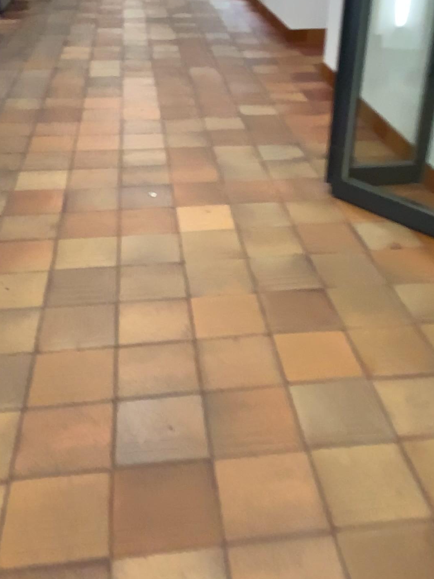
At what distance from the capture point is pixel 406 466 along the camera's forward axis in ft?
5.62

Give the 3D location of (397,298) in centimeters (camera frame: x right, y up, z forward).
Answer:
(65, -3, 235)

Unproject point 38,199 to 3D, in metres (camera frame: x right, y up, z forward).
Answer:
(-0.84, 0.42, 3.06)

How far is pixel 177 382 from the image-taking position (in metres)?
2.00

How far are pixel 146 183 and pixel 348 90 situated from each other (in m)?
1.06

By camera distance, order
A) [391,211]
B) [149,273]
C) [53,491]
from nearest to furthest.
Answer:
1. [53,491]
2. [149,273]
3. [391,211]

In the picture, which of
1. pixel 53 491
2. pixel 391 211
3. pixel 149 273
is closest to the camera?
pixel 53 491

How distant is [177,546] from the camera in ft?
5.01

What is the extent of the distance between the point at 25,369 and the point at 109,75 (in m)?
3.30

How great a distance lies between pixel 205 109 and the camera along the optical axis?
4.15 meters

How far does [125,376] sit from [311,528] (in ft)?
2.42

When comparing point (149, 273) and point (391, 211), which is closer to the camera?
point (149, 273)

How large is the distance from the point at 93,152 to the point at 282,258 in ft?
4.84

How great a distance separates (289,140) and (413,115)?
70 centimetres

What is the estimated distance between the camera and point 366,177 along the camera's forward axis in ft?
10.1

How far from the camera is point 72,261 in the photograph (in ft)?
8.45

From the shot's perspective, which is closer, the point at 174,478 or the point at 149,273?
the point at 174,478

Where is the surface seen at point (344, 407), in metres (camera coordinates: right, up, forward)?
(0.37, -0.34, 1.90)

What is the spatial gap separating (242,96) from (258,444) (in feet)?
10.2

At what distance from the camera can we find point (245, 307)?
2316mm

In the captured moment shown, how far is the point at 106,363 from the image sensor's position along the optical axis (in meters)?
2.07

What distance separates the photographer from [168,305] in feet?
7.65
